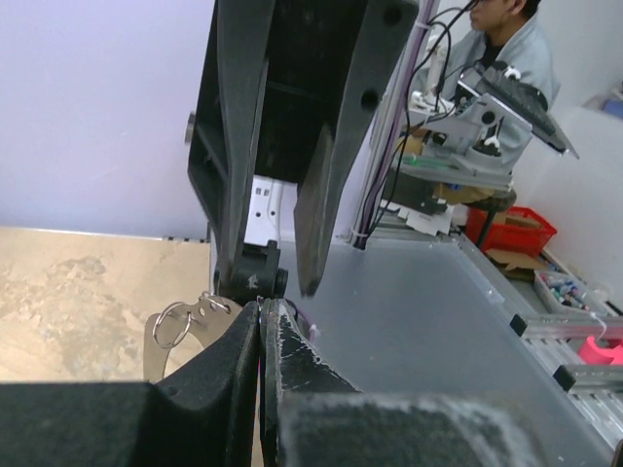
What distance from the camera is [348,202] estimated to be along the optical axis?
0.846m

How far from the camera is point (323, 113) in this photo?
197 mm

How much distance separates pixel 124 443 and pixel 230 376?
2.00 inches

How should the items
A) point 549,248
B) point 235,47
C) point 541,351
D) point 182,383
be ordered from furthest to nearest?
1. point 549,248
2. point 541,351
3. point 235,47
4. point 182,383

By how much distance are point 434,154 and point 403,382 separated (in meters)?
1.061

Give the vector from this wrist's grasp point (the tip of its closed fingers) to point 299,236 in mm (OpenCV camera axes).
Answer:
(10, -24, 30)

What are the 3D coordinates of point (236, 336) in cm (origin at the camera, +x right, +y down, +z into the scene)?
(-1.9, 2.6, 10.5)

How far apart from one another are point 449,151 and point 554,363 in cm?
94.3

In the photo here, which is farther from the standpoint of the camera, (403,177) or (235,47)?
(403,177)

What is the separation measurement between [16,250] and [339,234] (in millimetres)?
581

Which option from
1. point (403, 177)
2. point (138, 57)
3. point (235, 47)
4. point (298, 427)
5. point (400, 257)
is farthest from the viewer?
point (403, 177)

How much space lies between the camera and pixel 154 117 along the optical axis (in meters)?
0.693

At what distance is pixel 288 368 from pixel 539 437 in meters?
0.578

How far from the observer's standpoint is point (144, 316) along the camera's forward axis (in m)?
0.576

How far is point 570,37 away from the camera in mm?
2424

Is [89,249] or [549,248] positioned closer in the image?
[89,249]

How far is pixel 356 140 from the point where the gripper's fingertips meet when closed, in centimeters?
7.5

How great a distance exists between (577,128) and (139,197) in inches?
111.70

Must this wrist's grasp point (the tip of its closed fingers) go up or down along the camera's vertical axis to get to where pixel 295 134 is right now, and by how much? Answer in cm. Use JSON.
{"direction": "up", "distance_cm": 7.3}

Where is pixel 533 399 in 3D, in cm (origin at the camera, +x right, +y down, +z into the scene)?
(30.9, 23.1, 59.2)

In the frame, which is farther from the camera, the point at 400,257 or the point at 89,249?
the point at 400,257

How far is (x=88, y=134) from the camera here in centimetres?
68.7

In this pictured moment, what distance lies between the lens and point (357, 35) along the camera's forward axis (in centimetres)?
16.5

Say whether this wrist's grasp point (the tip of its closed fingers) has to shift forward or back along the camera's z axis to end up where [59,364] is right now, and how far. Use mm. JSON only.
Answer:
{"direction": "forward", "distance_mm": 331}

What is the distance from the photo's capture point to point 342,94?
0.169 metres

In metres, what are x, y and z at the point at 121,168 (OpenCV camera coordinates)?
(-0.340, -0.115, 0.727)

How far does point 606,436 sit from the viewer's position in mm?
560
